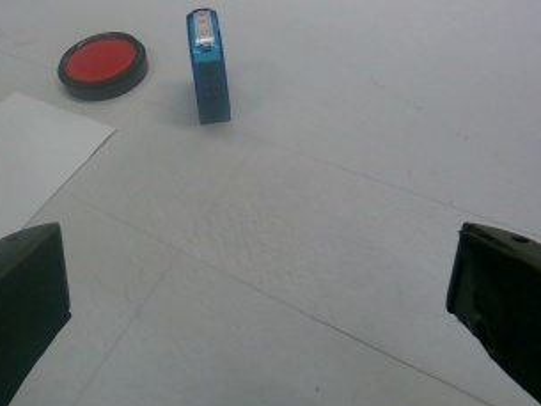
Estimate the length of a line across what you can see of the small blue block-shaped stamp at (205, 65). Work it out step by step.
Physical size ≈ 2.0 cm
Edge pixels: (191, 68), (225, 63)
Size in the image = √((225 − 191)² + (68 − 63)²) = 34 px
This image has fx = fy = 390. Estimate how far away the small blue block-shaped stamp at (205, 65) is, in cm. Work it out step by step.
Depth = focal length × physical size / size in the image = 390 × 2.0 / 34 = 22.9 cm
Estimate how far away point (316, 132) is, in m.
0.247
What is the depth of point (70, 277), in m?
0.205
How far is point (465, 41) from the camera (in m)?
0.284
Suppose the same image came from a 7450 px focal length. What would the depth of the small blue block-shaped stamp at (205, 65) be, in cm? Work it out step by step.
Depth = focal length × physical size / size in the image = 7450 × 2.0 / 34 = 438.2 cm
